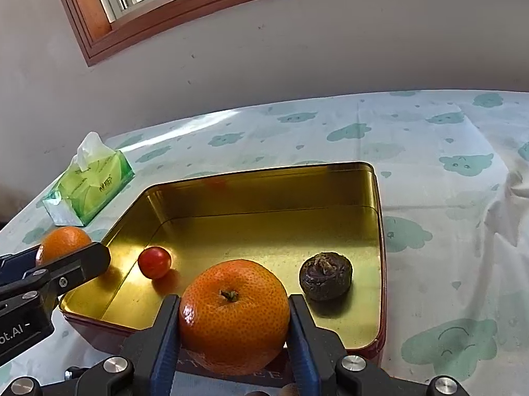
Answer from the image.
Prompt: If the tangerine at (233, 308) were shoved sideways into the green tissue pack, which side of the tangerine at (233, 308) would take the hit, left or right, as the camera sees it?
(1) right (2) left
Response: (2) left

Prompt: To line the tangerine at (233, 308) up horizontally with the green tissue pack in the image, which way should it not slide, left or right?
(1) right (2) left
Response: (1) right

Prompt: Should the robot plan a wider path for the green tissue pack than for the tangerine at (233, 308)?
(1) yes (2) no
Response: (1) yes

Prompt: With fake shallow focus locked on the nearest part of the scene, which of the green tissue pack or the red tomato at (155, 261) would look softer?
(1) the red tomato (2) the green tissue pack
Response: (2) the green tissue pack

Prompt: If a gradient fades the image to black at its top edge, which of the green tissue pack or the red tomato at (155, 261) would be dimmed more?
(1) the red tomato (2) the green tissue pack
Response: (2) the green tissue pack

